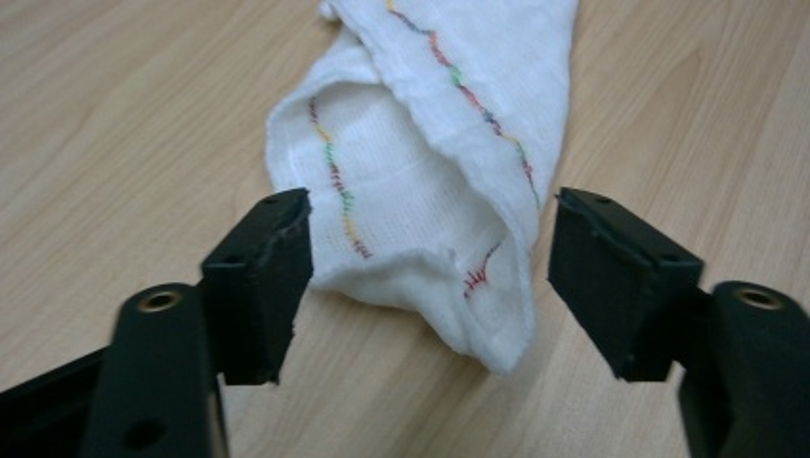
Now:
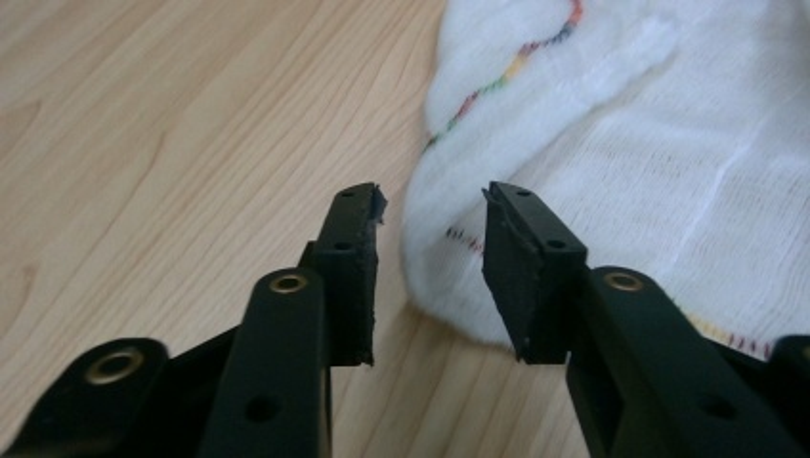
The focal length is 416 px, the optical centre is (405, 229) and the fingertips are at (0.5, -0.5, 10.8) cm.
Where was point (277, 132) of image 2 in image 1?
[183, 107]
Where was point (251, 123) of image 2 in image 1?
[163, 100]
